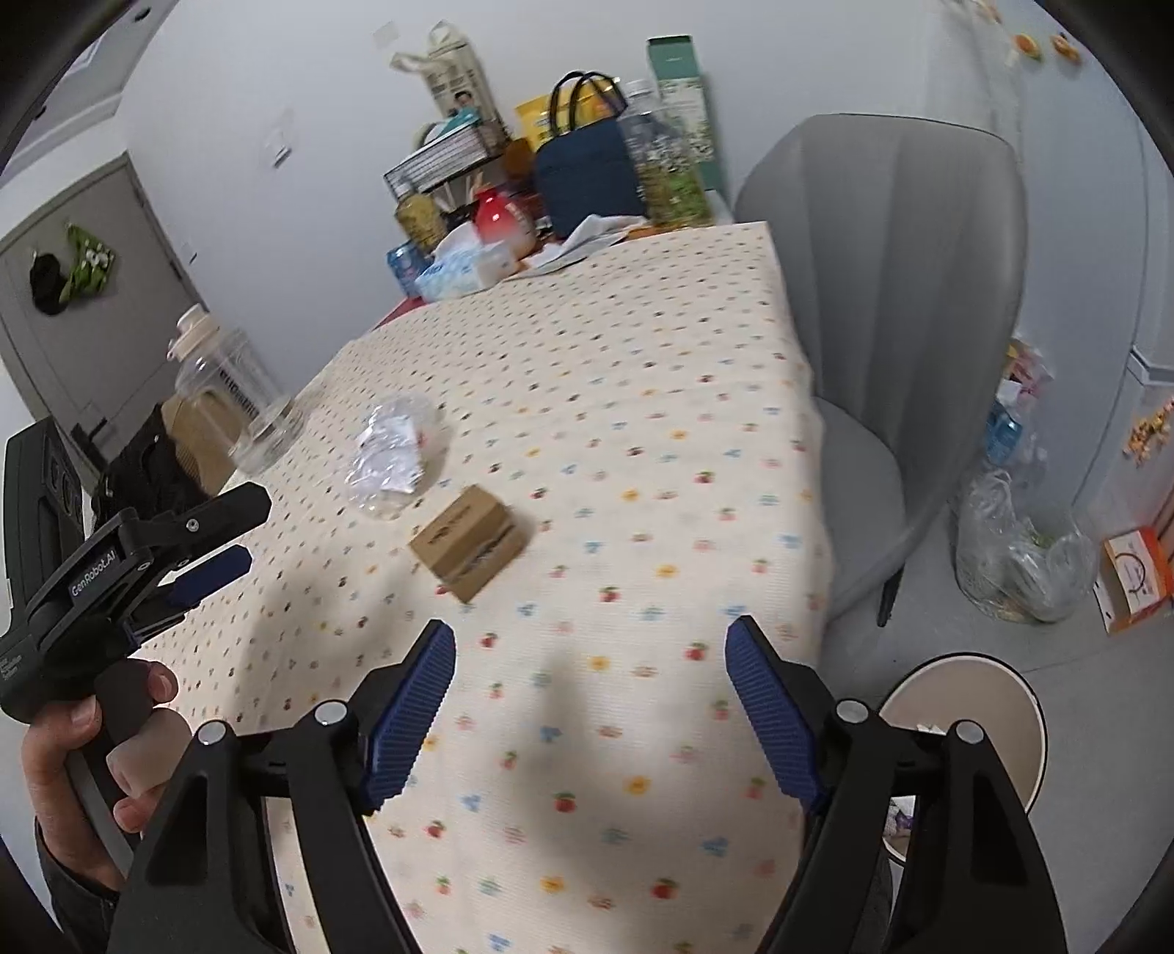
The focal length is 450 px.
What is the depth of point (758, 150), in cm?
67.7
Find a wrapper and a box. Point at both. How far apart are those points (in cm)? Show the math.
Wrapper: at (391, 456), depth ≈ 28.4 cm
Box: at (469, 542), depth ≈ 19.8 cm
Offset in the image plane ≈ 9.3 cm
Depth offset = 28.4 - 19.8 = 8.6 cm
Straight-line distance = sqrt(offset in the image plane^2 + depth offset^2) = sqrt(9.3^2 + 8.6^2) = 12.7 cm
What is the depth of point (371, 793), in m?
0.059
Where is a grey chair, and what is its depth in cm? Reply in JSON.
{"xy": [902, 307], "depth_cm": 42.6}
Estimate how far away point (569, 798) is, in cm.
13.3
